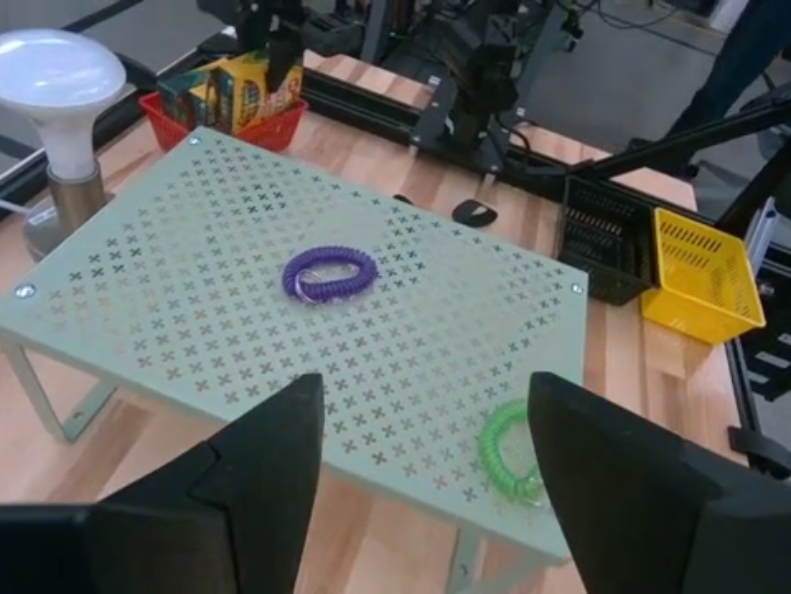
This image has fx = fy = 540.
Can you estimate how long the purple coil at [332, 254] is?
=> 59 mm
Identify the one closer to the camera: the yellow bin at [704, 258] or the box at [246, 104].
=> the box
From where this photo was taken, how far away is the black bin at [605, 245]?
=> 659 mm
